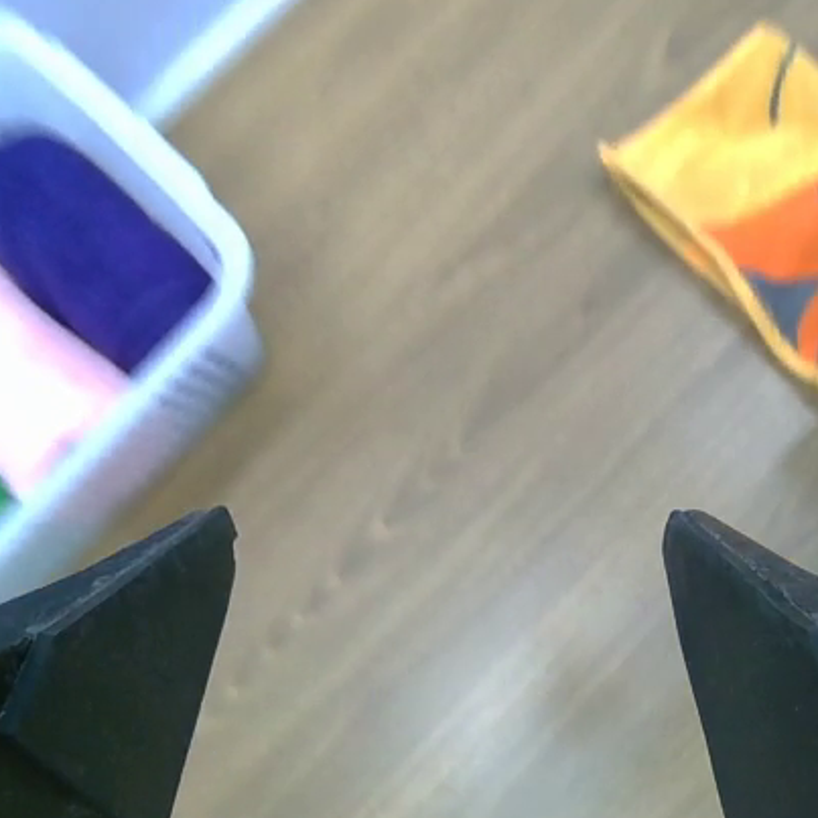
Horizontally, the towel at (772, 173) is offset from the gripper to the right.
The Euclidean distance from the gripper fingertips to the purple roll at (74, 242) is 36.8 centimeters.
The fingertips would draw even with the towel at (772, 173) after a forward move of 29.0 centimeters.
